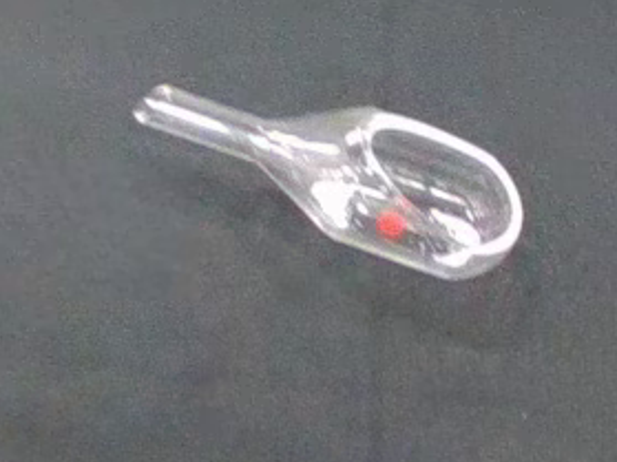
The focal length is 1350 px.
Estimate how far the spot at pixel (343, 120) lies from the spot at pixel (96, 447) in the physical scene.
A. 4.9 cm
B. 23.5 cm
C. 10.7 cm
C.
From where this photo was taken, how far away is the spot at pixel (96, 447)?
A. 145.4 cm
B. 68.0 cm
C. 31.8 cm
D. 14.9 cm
C.
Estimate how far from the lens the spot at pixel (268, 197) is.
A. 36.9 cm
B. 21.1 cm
A.
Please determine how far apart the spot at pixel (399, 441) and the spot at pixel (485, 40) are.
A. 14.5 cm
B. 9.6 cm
A.
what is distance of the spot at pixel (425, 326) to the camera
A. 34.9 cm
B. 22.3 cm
A.
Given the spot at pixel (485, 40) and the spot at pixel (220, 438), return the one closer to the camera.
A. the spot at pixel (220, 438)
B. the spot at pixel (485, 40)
A.
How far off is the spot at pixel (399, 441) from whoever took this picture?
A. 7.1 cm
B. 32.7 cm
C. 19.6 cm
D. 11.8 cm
B.
